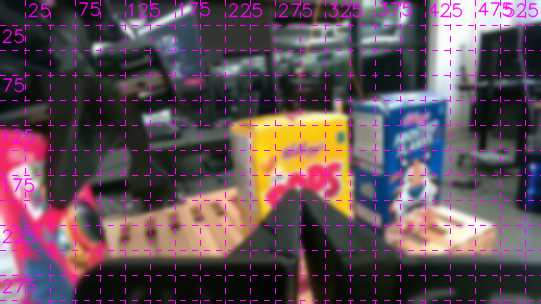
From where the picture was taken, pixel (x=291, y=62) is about 3.906 m away.
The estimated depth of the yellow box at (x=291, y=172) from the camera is 0.191 m.
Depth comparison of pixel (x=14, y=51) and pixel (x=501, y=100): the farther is pixel (x=501, y=100).
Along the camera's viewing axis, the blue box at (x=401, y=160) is 0.249 m out.
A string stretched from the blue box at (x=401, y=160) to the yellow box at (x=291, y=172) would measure 0.119 m.
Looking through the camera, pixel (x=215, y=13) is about 3.310 m away.
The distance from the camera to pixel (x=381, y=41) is 4.296 m.
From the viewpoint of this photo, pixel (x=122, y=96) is 0.202 m away.
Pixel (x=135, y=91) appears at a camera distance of 0.202 m.
